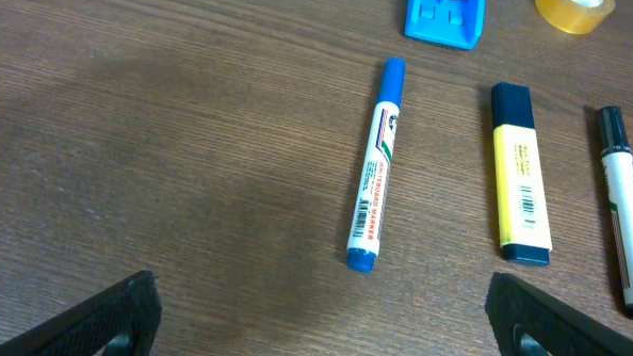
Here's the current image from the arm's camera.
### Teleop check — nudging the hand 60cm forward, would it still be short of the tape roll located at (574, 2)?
No.

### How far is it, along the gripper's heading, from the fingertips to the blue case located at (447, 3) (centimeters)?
About 22.5cm.

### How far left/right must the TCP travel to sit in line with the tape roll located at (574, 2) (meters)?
Right 0.195m.

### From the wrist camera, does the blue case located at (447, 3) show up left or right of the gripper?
Right.

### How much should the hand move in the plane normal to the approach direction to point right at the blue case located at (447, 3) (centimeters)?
Right 9.3cm and up 7.3cm.

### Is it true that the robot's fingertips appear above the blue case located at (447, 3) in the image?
No.

